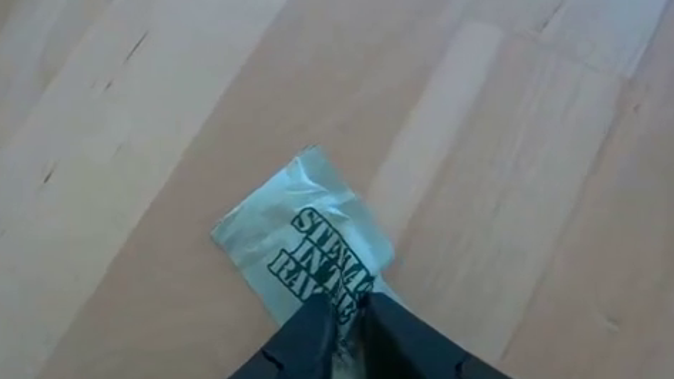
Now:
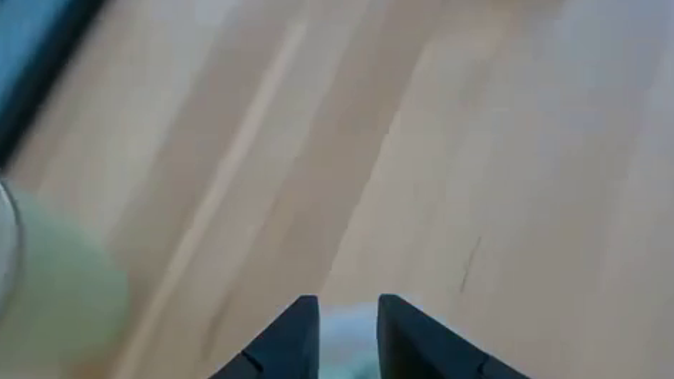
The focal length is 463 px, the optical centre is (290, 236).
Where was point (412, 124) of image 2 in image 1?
out of view
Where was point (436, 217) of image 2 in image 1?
out of view
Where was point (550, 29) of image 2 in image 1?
out of view
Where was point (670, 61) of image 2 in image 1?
out of view
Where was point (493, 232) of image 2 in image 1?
out of view
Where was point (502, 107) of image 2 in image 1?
out of view
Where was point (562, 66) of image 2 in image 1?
out of view
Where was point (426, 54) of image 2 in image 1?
out of view
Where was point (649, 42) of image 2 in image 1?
out of view
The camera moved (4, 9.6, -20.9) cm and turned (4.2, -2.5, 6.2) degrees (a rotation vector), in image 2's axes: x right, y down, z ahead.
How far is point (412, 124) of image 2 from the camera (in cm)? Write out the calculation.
Same point in image 1: out of view, so can't triangulate
Depth by eye ~ 29.1 cm
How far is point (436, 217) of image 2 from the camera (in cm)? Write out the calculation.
Same point in image 1: out of view, so can't triangulate
Depth by eye ~ 27.3 cm
